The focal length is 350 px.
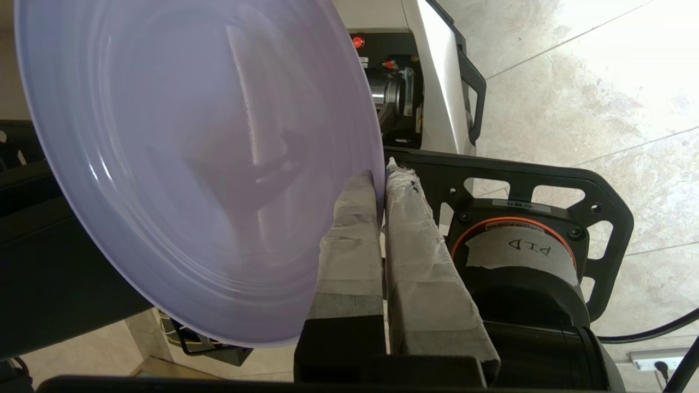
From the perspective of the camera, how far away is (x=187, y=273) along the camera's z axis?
0.700 feet

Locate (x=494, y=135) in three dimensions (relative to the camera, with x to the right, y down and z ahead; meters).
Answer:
(0.423, -0.189, 1.048)

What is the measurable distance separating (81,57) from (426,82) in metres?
0.725

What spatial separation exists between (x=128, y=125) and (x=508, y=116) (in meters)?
1.012

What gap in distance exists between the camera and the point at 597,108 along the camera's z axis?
919 millimetres

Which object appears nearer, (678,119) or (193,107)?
(193,107)

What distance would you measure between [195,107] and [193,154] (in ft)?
0.094

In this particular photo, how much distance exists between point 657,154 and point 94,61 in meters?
1.193

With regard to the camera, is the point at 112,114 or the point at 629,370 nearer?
the point at 112,114

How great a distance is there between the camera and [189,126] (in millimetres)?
205

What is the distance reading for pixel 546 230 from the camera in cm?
25.8

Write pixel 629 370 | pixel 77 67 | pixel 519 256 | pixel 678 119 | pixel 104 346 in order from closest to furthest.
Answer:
pixel 77 67
pixel 519 256
pixel 678 119
pixel 629 370
pixel 104 346

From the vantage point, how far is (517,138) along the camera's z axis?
102.6cm

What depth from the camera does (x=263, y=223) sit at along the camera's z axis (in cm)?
21.0

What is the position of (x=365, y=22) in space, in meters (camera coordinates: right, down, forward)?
(0.028, -0.409, 0.812)

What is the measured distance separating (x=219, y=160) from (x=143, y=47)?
0.069 metres

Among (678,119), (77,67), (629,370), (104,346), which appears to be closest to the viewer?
(77,67)

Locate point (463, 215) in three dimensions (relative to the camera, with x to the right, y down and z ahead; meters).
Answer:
(0.088, 0.014, 0.281)

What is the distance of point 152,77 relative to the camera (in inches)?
7.52

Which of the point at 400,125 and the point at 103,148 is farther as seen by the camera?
the point at 400,125

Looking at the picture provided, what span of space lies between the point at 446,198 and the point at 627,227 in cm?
13.3

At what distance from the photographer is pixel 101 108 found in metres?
0.192

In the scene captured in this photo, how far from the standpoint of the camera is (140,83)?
19.2 cm
